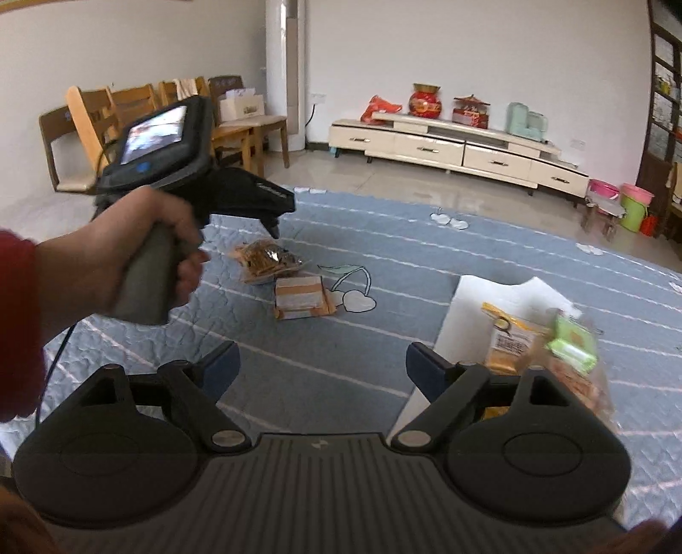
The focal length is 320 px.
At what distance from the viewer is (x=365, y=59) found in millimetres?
2292

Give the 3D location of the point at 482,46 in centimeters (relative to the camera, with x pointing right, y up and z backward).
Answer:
(130.5, 183.9, -186.5)

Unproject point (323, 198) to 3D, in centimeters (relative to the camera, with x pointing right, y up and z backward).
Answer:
(0.0, 13.3, -57.9)

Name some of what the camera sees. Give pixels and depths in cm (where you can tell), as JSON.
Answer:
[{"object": "low cream cabinet", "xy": [452, 145], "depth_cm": 223.2}, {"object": "white tray", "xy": [473, 298], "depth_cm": 34.0}, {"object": "green packet", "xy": [573, 343], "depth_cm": 20.7}, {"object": "orange bag", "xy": [584, 384], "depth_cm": 18.6}, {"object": "yellow packet", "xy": [510, 337]}, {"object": "tan wrapped packet", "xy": [301, 296], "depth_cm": 33.4}]

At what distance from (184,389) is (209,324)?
0.249 metres

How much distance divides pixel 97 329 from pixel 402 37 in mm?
2858

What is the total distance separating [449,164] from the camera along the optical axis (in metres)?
2.321

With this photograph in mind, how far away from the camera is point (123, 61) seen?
1.306 metres

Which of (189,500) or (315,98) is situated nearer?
(189,500)

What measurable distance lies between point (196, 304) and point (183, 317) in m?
0.023

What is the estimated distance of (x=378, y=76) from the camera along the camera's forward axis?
92.25 inches

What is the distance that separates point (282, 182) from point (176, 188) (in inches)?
80.58

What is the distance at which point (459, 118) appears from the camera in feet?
7.167

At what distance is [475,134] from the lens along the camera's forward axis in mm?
2168

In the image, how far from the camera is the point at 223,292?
0.353 meters

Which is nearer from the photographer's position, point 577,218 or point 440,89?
point 577,218

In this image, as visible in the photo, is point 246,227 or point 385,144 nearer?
point 246,227

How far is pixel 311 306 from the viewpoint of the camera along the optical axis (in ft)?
1.075
